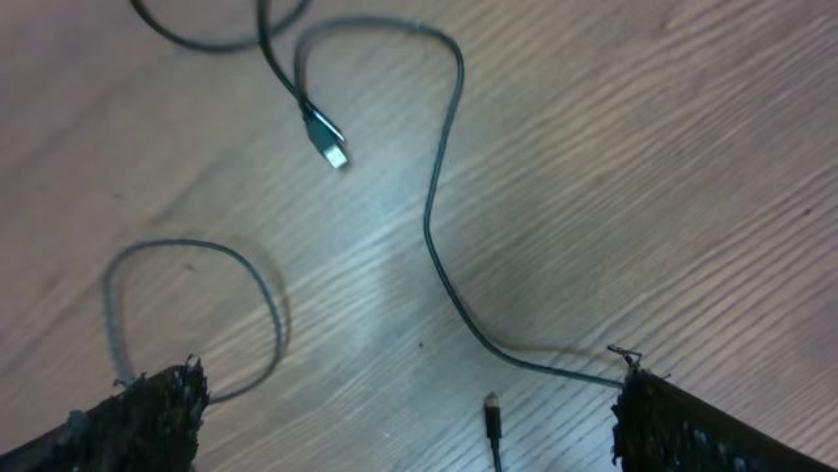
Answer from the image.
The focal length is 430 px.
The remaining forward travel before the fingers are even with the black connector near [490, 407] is 7 inches.
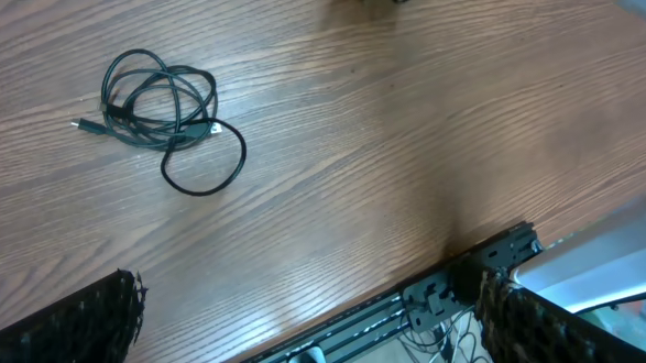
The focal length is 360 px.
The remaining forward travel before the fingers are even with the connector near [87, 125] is 12 inches.
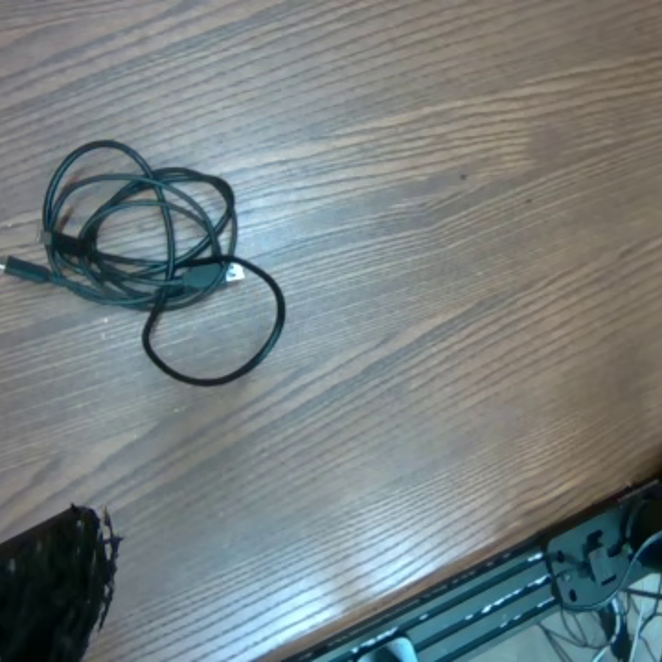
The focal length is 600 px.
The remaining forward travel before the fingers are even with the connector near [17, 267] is 12 inches.
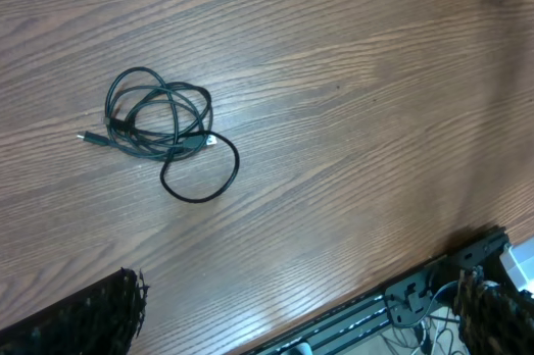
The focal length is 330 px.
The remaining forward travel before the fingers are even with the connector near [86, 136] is 12 inches.
